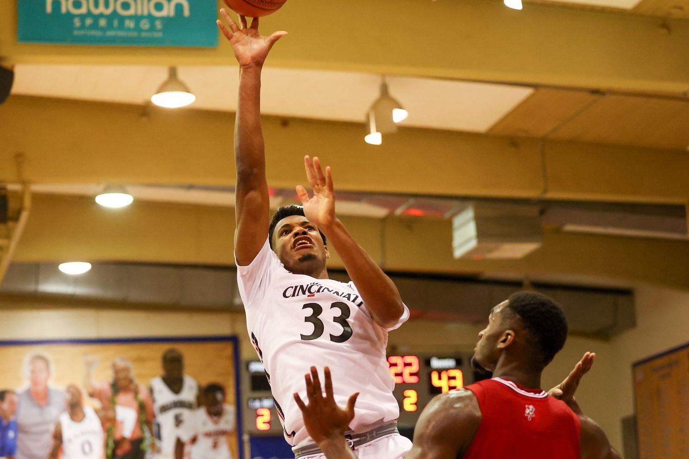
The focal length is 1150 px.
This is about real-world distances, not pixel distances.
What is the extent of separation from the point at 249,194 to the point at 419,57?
5992 millimetres

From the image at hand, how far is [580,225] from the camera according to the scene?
1504 centimetres

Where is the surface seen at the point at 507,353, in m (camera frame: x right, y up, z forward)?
(0.51, -0.39, 3.59)

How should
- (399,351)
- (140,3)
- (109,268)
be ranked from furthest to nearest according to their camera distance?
1. (109,268)
2. (399,351)
3. (140,3)

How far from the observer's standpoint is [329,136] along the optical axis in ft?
42.8

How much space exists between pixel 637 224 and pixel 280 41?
706 cm

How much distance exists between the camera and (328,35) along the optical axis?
9.71 m

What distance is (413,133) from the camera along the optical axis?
43.4 ft

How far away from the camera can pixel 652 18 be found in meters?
10.6

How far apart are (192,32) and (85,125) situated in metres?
3.43

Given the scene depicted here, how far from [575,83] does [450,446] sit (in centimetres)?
748

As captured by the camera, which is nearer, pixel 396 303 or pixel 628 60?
pixel 396 303

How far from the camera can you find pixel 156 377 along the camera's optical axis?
1891cm

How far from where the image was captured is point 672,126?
13137 mm

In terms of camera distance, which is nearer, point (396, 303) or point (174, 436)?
point (396, 303)

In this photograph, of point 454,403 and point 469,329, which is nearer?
point 454,403

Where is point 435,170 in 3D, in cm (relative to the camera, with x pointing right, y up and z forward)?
(104, 68, 1315)

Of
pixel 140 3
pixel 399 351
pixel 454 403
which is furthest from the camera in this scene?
pixel 399 351

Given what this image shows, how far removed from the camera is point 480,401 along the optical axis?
3.43 m

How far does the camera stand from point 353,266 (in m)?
3.87

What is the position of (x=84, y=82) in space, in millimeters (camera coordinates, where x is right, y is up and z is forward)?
(-2712, 1537, 11973)

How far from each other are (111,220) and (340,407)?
1313 centimetres

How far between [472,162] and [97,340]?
27.6 feet
